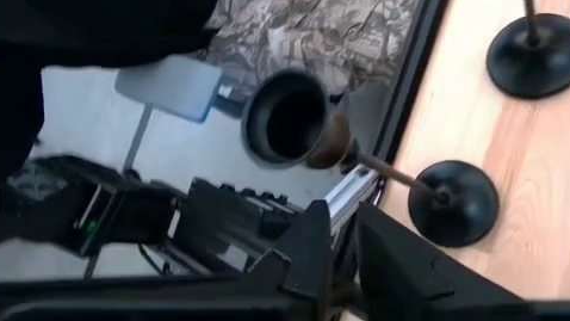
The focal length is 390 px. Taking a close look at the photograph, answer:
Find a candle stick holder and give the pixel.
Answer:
[360, 161]

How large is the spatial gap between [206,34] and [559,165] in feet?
1.901

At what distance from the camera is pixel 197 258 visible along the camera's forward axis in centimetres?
42.6

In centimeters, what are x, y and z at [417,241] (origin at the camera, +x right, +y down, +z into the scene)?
(2.8, 1.7, 7.9)

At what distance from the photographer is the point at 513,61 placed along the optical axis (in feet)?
0.926

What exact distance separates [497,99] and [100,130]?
220.2cm

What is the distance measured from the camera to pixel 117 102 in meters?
2.123

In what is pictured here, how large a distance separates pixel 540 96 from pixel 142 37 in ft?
1.700

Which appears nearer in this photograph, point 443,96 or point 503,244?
point 503,244

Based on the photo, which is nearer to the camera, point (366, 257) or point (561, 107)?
point (366, 257)

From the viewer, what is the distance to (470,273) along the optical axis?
0.214 ft

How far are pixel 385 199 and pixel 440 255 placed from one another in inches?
10.68

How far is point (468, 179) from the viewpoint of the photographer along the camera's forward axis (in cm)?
29.0

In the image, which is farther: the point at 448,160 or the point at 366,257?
the point at 448,160

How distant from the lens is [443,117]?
320 mm

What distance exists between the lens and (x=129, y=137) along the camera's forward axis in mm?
1994

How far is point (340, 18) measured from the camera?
57.9 cm

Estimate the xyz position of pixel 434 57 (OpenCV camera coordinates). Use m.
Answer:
(0.134, -0.092, 0.335)
